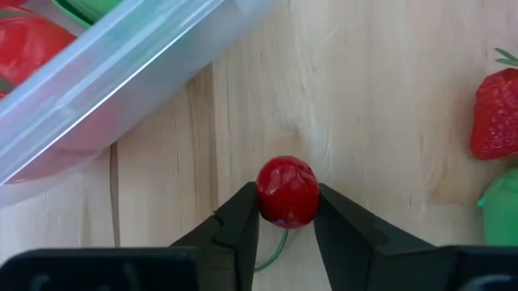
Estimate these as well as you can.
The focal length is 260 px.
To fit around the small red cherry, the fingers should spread 0.8 in.
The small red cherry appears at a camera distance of 3.5 in.
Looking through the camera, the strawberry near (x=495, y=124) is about 3.8 in away.
